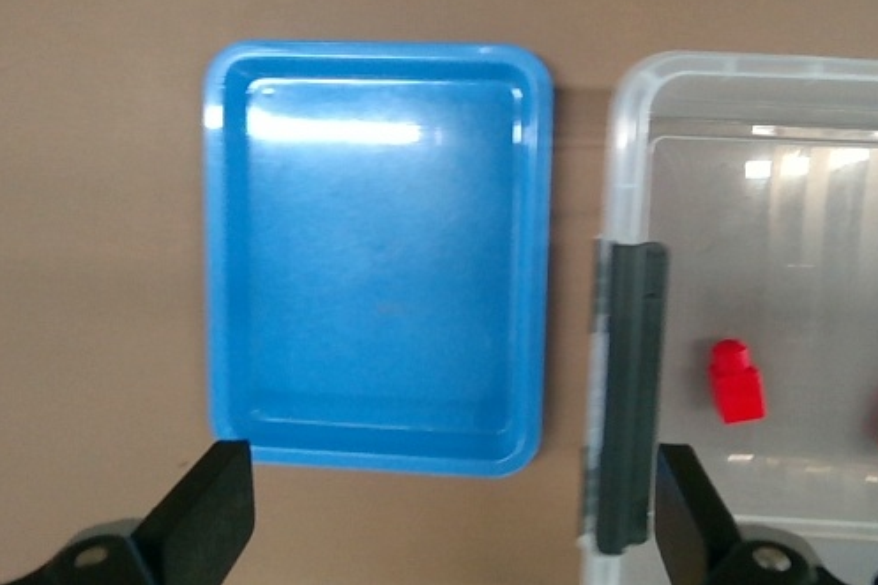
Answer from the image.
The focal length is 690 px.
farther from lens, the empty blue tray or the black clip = the empty blue tray
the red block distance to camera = 20.1 in
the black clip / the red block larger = the black clip
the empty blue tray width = 10.5 in
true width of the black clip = 1.1 in
